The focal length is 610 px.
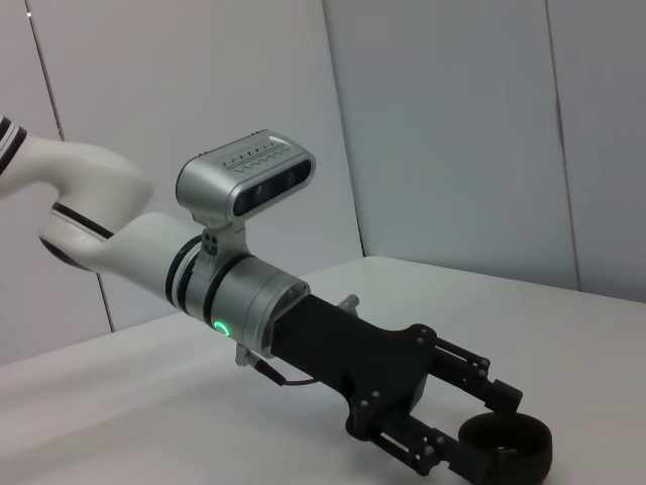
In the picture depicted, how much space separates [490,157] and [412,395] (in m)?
0.458

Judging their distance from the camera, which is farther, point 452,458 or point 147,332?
point 147,332

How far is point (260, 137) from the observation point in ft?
1.293

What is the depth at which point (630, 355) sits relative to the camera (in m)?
0.488

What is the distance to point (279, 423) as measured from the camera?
47.4 cm

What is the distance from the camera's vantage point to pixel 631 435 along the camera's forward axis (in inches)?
14.93

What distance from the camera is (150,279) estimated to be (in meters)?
0.408

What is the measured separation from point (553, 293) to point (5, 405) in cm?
57.4

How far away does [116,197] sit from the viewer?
0.434m

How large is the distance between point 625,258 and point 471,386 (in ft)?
1.115

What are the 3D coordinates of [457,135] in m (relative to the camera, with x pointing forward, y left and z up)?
(0.765, -0.160, 0.135)

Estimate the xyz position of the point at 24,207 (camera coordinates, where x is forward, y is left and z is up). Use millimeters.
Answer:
(740, 365, 43)

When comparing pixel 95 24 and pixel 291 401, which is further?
pixel 95 24

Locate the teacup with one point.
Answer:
(505, 449)

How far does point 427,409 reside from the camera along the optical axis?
0.456 metres

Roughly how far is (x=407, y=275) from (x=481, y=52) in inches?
11.87

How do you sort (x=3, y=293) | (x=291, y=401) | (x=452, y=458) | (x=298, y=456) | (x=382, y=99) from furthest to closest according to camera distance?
1. (x=382, y=99)
2. (x=3, y=293)
3. (x=291, y=401)
4. (x=298, y=456)
5. (x=452, y=458)

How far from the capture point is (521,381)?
1.556ft
